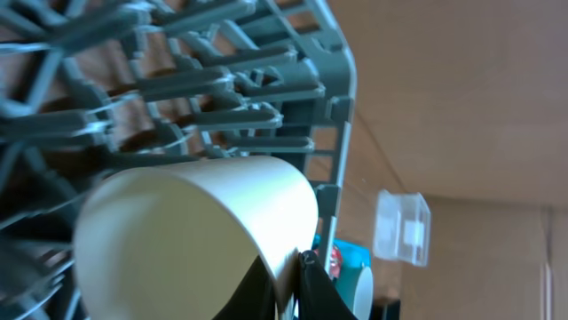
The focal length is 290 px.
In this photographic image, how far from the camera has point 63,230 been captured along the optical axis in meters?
0.161

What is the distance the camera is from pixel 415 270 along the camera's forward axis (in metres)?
1.158

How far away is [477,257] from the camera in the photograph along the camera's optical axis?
105.8 cm

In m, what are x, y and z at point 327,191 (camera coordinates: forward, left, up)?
(0.277, -0.041, -0.030)

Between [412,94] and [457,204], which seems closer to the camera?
[412,94]

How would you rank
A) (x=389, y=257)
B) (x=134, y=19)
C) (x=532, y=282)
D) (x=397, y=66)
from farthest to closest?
1. (x=532, y=282)
2. (x=389, y=257)
3. (x=397, y=66)
4. (x=134, y=19)

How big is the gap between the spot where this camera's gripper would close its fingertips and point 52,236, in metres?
0.141

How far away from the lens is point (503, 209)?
1.053 m

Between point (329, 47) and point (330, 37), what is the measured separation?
0.014 meters

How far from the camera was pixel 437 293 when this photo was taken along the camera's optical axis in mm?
1097

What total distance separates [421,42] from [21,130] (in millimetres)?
440

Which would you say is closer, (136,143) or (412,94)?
(136,143)

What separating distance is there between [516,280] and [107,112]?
1.293 metres

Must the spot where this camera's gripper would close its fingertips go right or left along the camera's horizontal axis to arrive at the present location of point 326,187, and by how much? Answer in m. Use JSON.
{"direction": "right", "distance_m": 0.041}

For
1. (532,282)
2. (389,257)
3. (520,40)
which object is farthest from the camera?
(532,282)

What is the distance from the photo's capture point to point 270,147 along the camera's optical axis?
0.842 feet

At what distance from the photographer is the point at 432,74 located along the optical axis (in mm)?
458

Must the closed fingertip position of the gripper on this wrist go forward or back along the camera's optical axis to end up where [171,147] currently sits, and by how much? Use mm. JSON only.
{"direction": "forward", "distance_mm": 104}

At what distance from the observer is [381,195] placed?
808 mm

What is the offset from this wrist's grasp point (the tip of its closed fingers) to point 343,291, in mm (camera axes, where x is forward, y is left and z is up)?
(405, -104, -193)

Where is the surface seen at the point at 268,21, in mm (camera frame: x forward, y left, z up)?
(259, 15, 125)

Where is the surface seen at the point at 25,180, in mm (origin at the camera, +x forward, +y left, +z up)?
(147, 134, -10)

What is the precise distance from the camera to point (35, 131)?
123 mm

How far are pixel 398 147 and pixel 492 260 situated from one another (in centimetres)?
65.2

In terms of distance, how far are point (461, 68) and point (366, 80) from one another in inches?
5.89

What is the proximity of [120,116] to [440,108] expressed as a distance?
541mm

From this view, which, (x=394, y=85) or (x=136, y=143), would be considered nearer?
(x=136, y=143)
